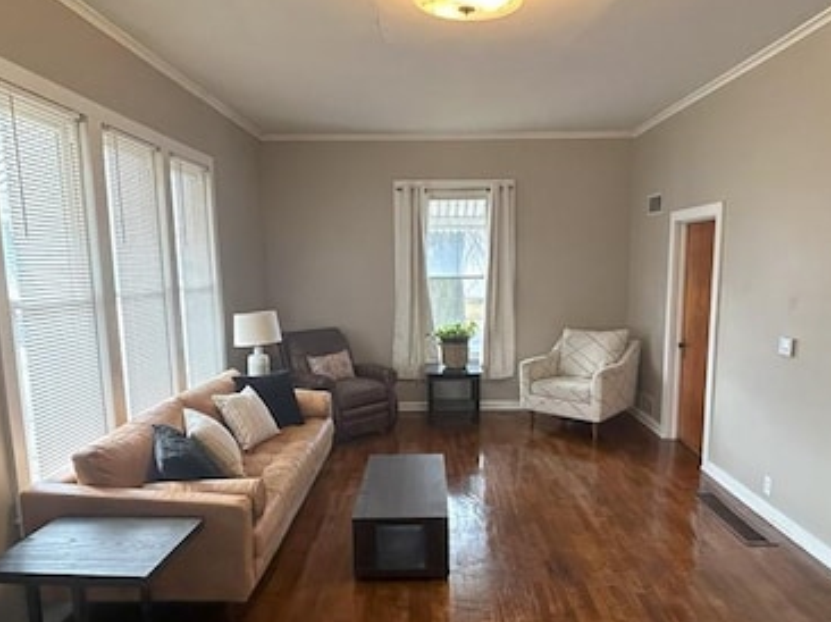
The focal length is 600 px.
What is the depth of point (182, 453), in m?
2.99
